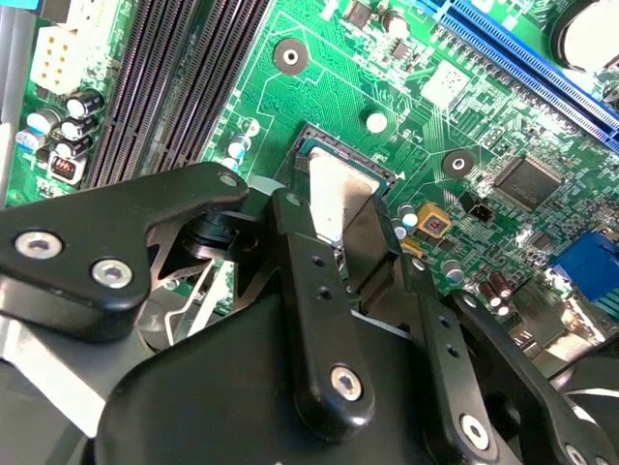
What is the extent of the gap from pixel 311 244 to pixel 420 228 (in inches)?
2.97

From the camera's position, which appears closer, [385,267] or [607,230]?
[385,267]

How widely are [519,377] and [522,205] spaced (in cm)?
8.4

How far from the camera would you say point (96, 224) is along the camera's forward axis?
2.87 inches

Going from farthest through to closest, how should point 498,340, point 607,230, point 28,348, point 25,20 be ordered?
point 607,230 > point 25,20 > point 498,340 > point 28,348

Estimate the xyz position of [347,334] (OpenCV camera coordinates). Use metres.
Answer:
(0.008, 0.020, 0.074)

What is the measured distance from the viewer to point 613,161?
0.145 metres

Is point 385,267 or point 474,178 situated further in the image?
point 474,178

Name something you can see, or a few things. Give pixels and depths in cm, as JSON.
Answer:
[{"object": "open socket", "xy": [372, 164], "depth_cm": 14.8}]

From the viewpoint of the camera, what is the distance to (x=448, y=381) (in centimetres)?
7.6

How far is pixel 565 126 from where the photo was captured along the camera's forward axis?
13.9 cm

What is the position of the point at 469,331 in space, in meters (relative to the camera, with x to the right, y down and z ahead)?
(0.047, 0.029, 0.111)

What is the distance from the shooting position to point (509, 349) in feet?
0.347

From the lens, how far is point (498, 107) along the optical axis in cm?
13.6

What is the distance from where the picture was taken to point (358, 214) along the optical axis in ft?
0.506

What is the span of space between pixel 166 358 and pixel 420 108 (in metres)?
0.119

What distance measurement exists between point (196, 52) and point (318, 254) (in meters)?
0.083

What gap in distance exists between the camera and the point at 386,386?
0.076 m
